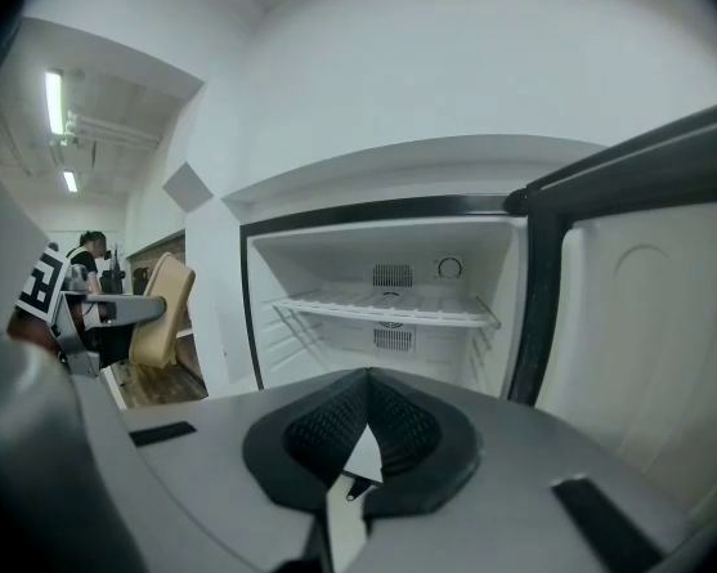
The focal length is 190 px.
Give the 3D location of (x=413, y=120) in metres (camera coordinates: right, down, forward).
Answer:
(0.134, -0.421, 0.384)

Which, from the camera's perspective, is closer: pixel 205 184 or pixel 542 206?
pixel 542 206

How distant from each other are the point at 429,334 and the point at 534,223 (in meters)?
0.333

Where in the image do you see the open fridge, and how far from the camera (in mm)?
[386,274], 424 mm

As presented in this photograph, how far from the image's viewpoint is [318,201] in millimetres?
712

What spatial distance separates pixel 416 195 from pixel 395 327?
416 mm

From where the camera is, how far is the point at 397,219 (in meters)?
0.193

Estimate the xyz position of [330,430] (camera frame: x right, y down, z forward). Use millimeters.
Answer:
(-13, 63, 75)

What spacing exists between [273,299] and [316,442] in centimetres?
31.8

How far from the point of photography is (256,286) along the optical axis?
31.9 cm

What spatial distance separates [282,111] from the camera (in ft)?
1.763

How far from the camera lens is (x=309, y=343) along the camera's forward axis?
0.451m

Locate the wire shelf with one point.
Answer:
(386, 310)

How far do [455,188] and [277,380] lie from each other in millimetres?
682

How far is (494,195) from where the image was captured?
0.488 ft

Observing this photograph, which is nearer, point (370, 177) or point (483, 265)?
point (483, 265)

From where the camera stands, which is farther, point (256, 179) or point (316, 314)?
point (256, 179)

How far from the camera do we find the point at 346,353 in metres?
0.499

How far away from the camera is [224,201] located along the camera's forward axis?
76.6cm
